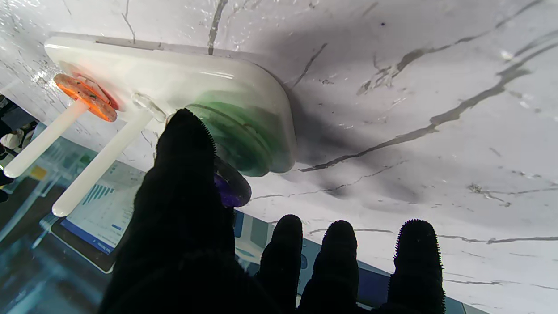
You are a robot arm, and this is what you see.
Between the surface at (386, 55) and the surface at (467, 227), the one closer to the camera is the surface at (386, 55).
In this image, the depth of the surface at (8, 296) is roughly 57cm.
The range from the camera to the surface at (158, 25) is 12cm.
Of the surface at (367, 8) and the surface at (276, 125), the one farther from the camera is the surface at (276, 125).
